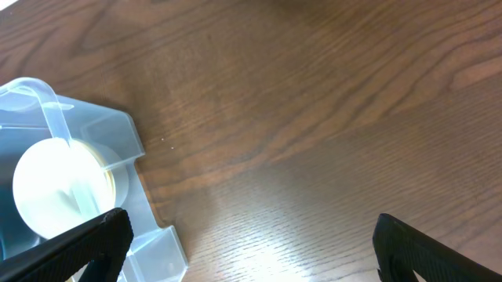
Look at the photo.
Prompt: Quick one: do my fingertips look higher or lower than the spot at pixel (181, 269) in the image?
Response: The fingertips are higher in the image.

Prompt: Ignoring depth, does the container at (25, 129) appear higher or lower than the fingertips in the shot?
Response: The container at (25, 129) is higher in the shot.

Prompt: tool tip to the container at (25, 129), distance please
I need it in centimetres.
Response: 41.7 centimetres, roughly.

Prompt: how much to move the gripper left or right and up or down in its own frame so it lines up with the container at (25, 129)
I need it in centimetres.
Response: You'd move 32.0 centimetres to the left and 6.5 centimetres down.

